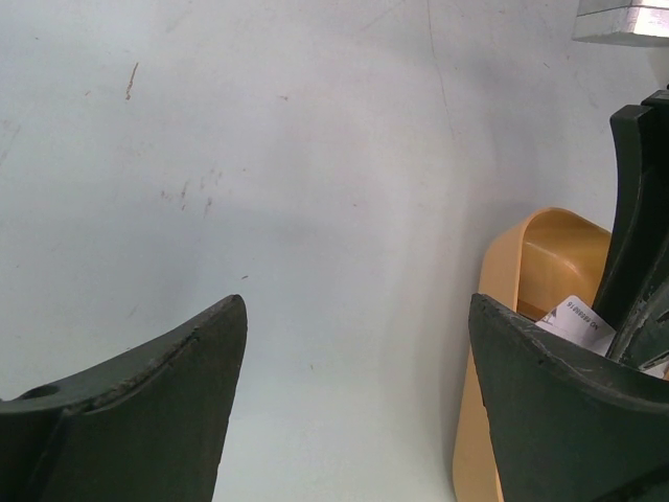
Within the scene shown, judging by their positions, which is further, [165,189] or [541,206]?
[541,206]

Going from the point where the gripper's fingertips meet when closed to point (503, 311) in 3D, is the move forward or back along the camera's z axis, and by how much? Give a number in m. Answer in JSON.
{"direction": "back", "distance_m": 0.027}

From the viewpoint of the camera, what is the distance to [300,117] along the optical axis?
27.8 centimetres

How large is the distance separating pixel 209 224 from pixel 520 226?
0.571 ft

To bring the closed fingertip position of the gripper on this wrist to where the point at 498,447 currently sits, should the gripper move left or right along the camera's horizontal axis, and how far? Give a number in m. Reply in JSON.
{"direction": "right", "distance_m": 0.036}

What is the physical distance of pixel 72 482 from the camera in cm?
6.4

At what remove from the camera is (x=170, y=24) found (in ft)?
0.886

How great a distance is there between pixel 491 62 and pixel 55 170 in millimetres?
318

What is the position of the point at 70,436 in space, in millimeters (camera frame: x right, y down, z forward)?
(-36, 25, 62)

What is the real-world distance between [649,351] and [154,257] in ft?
0.778

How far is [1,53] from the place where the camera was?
0.232 meters

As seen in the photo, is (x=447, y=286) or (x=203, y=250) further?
(x=447, y=286)

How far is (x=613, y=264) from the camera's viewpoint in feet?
0.705

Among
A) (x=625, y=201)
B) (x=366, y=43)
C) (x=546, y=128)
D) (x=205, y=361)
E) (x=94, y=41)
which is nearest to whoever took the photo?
(x=205, y=361)

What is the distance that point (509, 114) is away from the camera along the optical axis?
344 mm

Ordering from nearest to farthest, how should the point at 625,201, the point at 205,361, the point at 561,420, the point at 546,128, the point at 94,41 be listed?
the point at 561,420 < the point at 205,361 < the point at 625,201 < the point at 94,41 < the point at 546,128

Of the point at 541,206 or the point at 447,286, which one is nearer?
the point at 447,286

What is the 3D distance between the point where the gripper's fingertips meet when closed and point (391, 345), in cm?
10.4

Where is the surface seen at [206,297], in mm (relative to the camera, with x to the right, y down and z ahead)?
(-62, 23, 222)

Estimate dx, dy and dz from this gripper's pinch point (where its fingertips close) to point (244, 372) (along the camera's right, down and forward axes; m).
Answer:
(-0.050, 0.039, 0.067)

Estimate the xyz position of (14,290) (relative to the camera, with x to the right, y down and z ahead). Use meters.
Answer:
(-0.136, 0.017, 0.198)

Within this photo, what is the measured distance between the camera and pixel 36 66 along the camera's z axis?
23.5 centimetres

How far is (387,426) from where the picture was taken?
0.228m

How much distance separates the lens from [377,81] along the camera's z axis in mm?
310

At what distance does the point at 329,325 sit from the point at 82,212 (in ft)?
0.430

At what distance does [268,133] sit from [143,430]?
210 mm
